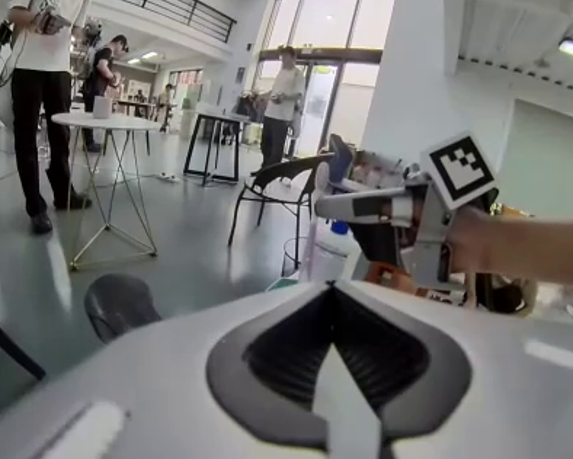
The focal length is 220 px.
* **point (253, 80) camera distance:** 4839 millimeters
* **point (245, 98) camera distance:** 4427 millimeters
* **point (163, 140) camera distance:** 4120 millimeters
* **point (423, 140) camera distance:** 2943 millimeters
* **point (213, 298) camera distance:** 1014 millimeters
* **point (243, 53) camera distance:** 4637 millimeters
